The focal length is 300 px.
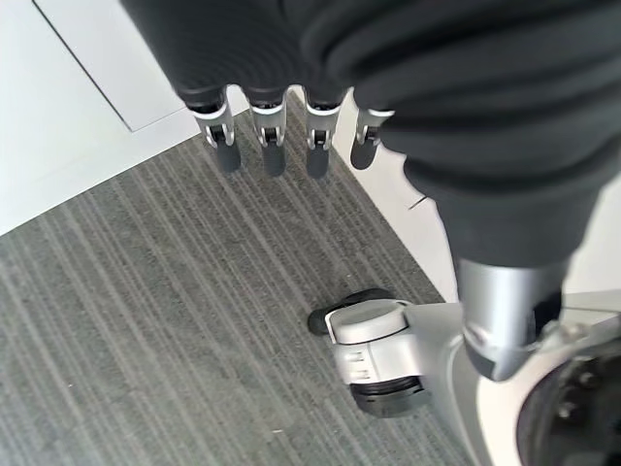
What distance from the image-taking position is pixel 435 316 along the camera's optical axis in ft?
0.734

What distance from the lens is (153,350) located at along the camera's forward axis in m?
0.584

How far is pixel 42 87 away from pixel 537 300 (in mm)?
605

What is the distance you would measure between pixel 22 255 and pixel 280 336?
1.768 ft

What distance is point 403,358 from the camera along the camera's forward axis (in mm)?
255

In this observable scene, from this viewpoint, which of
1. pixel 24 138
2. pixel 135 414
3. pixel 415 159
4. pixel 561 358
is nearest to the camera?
pixel 415 159

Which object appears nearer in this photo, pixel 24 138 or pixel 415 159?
pixel 415 159

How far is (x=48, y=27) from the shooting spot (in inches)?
14.02

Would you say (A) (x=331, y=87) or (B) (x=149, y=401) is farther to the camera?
(B) (x=149, y=401)

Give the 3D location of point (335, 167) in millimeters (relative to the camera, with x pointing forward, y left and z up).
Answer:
(702, -42, 192)

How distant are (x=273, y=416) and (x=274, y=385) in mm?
55

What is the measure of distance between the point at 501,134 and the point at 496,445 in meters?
0.116

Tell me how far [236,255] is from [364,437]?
446 millimetres

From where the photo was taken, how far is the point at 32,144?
0.480 m

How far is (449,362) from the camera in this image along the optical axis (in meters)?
0.164

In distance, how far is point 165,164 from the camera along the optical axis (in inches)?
25.97

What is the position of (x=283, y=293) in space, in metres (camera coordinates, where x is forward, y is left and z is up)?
(0.631, 0.071, -0.093)

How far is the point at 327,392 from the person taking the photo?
0.601 metres

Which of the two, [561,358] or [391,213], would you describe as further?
[391,213]

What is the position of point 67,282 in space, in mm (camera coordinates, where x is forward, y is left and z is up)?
(592, 494, -66)

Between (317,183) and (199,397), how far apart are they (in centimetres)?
50.6

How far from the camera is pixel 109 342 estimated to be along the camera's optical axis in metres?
0.579

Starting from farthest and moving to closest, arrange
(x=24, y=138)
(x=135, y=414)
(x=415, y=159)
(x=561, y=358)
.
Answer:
(x=135, y=414) → (x=24, y=138) → (x=561, y=358) → (x=415, y=159)
